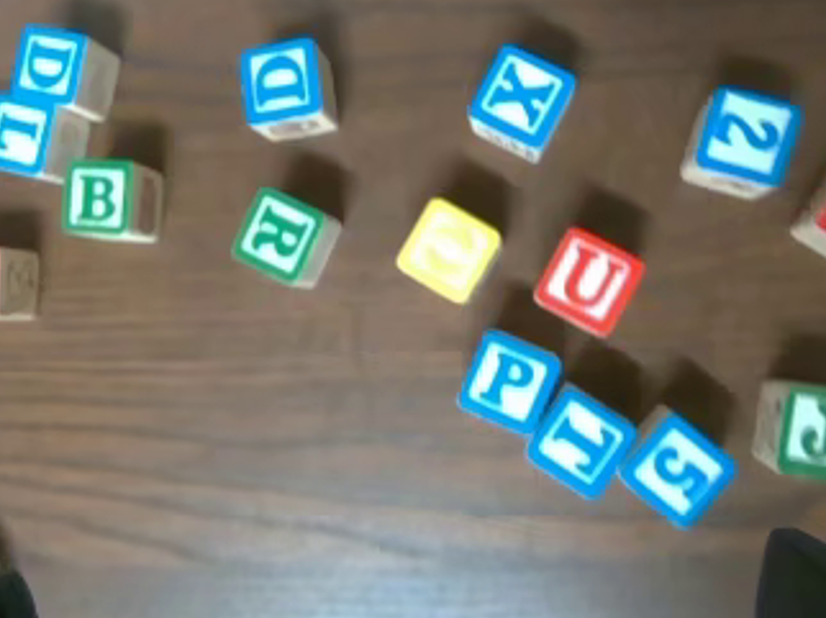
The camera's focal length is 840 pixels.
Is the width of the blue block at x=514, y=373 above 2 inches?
Nope
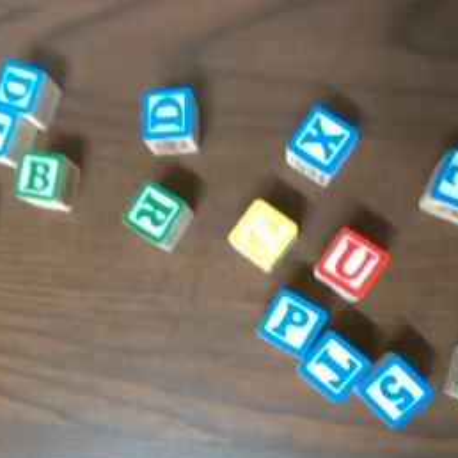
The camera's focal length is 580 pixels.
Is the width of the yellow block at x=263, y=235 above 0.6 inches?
Yep
